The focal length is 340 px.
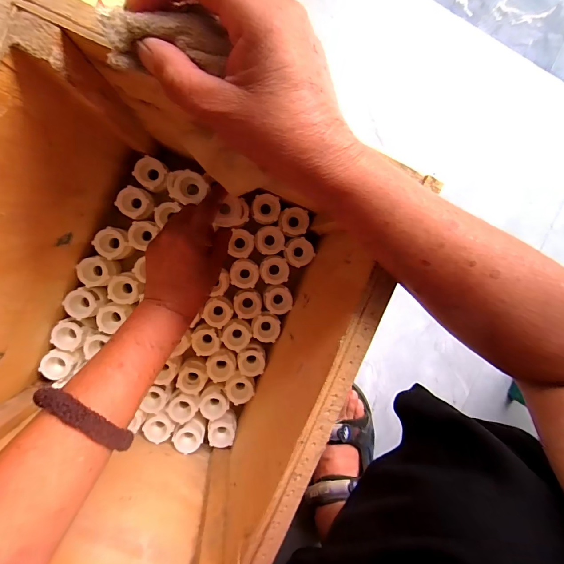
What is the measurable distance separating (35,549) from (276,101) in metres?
0.295

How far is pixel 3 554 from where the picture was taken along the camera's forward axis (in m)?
0.193

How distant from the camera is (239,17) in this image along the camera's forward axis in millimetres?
153

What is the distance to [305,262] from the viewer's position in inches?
17.67

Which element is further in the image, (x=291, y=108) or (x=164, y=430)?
(x=164, y=430)

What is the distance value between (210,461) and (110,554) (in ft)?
0.563

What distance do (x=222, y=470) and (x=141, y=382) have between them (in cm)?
21.1

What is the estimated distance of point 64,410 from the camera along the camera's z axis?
0.236 metres

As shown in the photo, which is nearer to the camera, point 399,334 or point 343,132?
point 343,132

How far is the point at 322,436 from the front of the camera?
0.828 feet

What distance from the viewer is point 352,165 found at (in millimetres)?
185

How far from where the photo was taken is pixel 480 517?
0.157 meters

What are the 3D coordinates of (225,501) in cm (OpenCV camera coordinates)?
(-6.1, 24.0, 36.9)

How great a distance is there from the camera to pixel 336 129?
0.182m

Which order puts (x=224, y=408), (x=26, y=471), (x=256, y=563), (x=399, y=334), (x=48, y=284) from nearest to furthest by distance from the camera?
(x=26, y=471) → (x=256, y=563) → (x=48, y=284) → (x=224, y=408) → (x=399, y=334)

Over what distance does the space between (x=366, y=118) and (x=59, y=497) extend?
22.00 inches

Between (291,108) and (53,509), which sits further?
(53,509)

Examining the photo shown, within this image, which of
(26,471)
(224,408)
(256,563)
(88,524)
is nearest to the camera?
(26,471)

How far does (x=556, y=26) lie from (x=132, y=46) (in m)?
0.696

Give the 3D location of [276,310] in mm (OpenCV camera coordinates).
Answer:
(-7, 37, 449)

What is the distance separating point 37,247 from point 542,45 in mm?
770

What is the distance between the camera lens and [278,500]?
9.99 inches

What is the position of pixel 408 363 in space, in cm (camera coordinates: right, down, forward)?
(20.5, 13.1, 54.6)
